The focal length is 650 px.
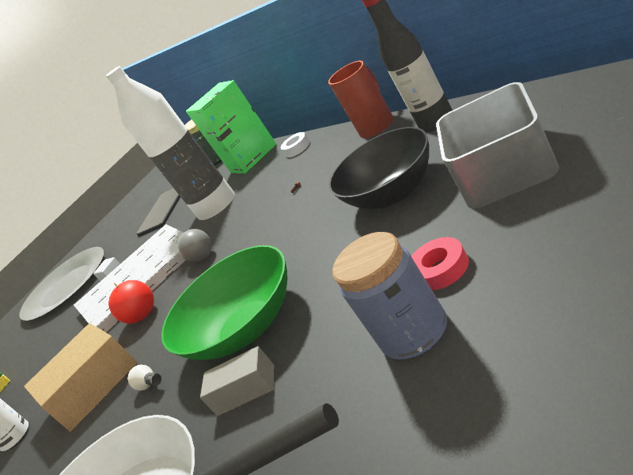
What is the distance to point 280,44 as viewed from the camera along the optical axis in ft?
4.224

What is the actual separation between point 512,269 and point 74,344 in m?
0.650

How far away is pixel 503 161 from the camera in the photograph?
75.2 centimetres

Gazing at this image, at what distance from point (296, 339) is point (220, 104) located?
0.637m

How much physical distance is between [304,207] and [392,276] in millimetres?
463

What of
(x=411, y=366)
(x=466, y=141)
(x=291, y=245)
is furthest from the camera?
(x=291, y=245)

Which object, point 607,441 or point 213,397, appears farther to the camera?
point 213,397

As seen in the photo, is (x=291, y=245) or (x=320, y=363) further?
(x=291, y=245)

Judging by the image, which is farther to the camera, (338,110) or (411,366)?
(338,110)

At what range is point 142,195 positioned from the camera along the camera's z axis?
1582mm

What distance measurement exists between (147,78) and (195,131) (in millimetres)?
293

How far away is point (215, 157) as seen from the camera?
1.444m

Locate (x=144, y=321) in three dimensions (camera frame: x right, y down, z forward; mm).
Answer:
(-279, 135, 1045)

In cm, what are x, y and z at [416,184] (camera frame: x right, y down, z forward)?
(13.7, -7.2, 88.1)

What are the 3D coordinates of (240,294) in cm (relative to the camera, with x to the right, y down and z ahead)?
(-10.8, 8.1, 92.0)

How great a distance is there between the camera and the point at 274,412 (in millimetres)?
703

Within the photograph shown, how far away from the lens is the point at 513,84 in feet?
2.703

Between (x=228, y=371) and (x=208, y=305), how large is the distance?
19.2 centimetres

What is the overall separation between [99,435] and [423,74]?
687 millimetres

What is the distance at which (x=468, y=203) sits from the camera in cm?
79.9

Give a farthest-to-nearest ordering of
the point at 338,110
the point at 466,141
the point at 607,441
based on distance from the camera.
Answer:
1. the point at 338,110
2. the point at 466,141
3. the point at 607,441

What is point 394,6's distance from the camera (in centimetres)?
109.0

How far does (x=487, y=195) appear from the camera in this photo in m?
0.780
